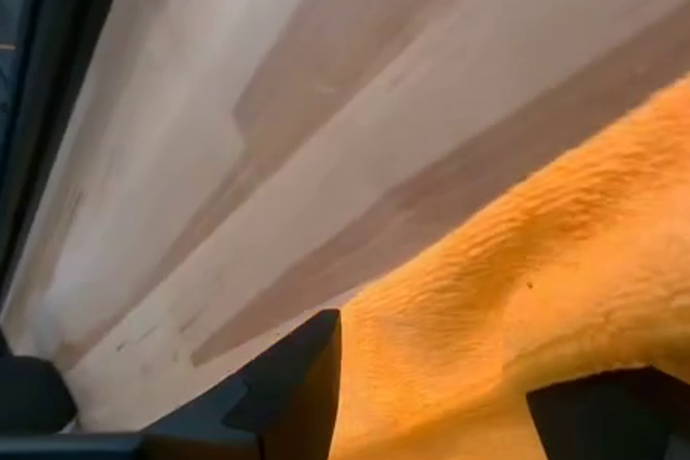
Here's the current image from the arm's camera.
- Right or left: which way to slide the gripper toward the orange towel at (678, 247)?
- Right.
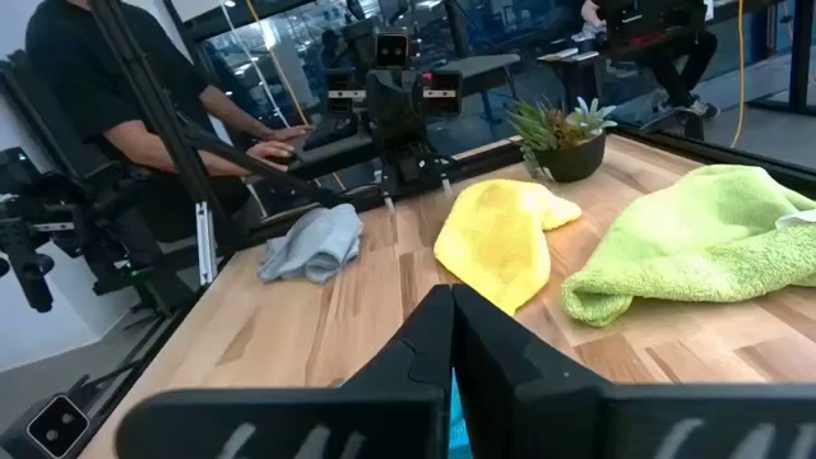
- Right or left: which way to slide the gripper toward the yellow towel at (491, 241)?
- Right.
